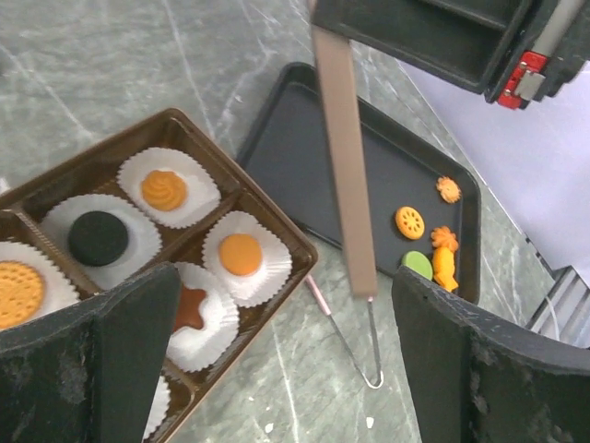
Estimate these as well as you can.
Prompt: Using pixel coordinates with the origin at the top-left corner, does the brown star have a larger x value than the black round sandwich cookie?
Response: yes

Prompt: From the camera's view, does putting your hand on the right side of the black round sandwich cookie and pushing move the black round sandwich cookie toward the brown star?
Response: no

